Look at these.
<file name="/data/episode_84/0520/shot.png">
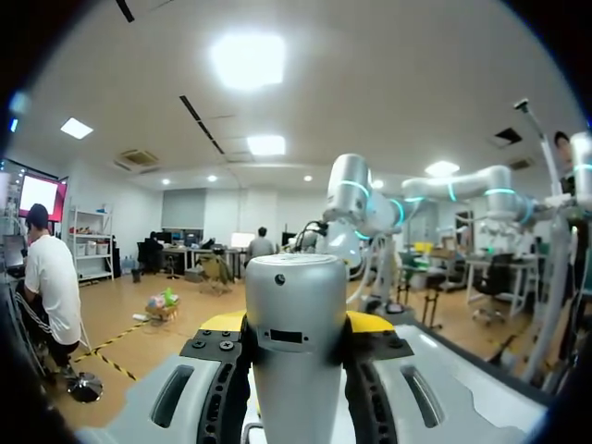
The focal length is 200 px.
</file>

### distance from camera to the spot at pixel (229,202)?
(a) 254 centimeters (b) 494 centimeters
(b) 494 centimeters

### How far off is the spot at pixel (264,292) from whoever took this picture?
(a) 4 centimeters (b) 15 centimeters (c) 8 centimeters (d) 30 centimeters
(c) 8 centimeters

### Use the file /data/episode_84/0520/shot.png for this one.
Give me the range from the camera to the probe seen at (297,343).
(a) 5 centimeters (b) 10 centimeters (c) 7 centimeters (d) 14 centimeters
(c) 7 centimeters

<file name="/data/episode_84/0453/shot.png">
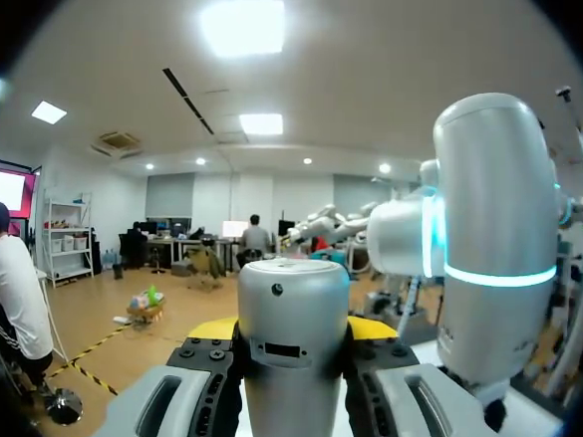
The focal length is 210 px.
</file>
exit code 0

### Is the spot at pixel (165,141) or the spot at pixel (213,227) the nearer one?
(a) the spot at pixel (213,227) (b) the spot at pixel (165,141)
(b) the spot at pixel (165,141)

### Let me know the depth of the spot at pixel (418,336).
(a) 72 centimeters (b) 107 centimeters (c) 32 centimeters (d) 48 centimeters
(d) 48 centimeters

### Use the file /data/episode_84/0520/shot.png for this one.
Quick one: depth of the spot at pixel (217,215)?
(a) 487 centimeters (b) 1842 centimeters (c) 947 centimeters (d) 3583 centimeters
(a) 487 centimeters

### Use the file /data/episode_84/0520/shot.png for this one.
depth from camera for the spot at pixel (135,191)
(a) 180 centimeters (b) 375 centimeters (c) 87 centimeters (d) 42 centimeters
(b) 375 centimeters

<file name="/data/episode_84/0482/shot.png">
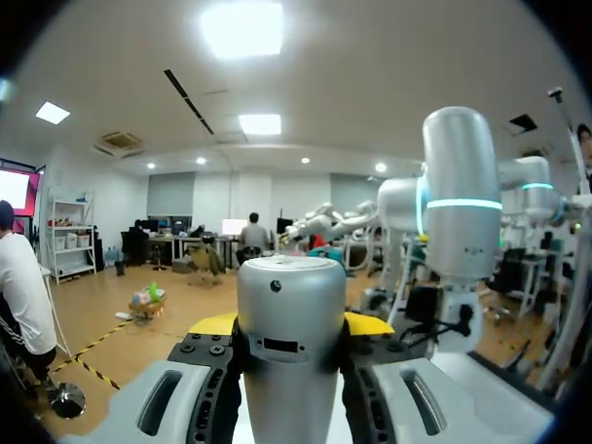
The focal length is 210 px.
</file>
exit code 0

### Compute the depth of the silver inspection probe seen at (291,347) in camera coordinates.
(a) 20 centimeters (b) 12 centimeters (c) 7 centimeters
(c) 7 centimeters

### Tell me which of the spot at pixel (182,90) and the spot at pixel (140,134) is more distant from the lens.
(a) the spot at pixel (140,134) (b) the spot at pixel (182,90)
(a) the spot at pixel (140,134)

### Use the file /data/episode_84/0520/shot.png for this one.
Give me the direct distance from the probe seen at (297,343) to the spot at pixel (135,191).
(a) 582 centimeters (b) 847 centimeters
(a) 582 centimeters

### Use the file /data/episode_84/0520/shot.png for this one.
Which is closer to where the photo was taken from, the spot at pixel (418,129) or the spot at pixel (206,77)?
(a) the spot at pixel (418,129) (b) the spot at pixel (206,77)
(b) the spot at pixel (206,77)

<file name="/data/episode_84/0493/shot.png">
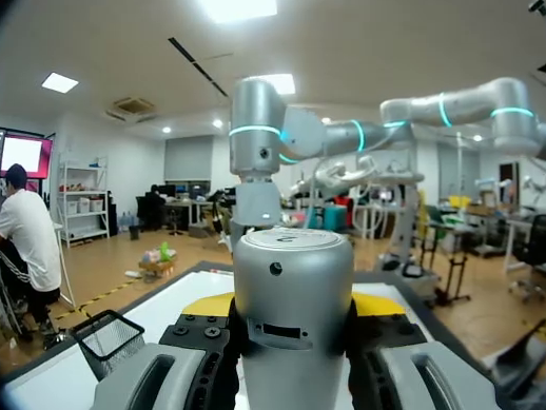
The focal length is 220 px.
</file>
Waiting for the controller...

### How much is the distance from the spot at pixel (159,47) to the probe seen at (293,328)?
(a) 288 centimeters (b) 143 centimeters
(a) 288 centimeters

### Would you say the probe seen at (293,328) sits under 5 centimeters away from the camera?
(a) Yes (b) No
(b) No

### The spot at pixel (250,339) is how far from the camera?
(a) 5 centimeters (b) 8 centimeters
(b) 8 centimeters

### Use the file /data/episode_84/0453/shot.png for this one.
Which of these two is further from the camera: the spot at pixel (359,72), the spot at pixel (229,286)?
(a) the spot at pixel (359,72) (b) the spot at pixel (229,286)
(b) the spot at pixel (229,286)

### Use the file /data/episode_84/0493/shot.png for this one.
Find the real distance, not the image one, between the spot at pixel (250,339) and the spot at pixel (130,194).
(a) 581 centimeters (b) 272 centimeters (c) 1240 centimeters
(a) 581 centimeters

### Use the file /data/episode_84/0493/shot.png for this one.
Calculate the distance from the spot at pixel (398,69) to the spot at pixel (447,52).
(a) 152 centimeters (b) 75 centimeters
(b) 75 centimeters

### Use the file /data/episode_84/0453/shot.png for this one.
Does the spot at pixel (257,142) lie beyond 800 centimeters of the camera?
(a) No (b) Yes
(a) No

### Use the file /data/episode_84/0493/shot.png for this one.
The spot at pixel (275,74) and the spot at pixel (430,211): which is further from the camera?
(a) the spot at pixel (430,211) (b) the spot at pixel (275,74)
(b) the spot at pixel (275,74)

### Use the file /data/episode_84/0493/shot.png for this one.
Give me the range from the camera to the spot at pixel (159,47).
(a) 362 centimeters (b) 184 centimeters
(b) 184 centimeters

